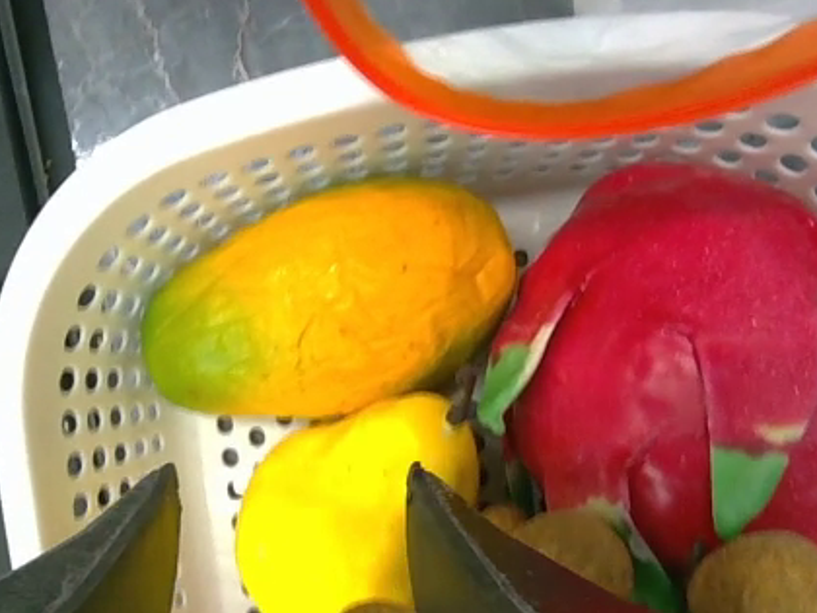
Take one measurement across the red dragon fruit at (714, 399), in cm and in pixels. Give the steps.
Physical span: about 9.5 cm
Edges: (659, 578), (779, 191)
Span in pixels = sqrt((779 - 659)^2 + (578 - 191)^2) = 405 px
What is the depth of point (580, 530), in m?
0.17
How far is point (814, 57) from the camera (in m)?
0.11
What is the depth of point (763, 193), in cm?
17.8
